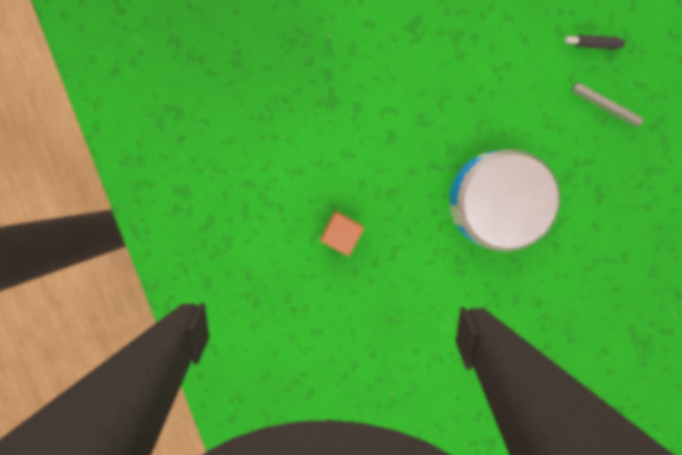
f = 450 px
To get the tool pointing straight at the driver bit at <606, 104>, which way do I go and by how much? 23.4 cm right, 2.8 cm up
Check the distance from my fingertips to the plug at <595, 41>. 37.7 cm
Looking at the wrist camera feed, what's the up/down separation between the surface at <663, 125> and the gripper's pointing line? 0.9 cm up
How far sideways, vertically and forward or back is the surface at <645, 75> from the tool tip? 27.0 cm right, 5.0 cm up, 30.0 cm forward
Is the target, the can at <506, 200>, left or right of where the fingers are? right
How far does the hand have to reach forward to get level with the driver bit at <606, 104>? 28.4 cm
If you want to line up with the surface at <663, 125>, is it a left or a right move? right
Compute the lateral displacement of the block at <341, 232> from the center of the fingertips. 0.8 cm right
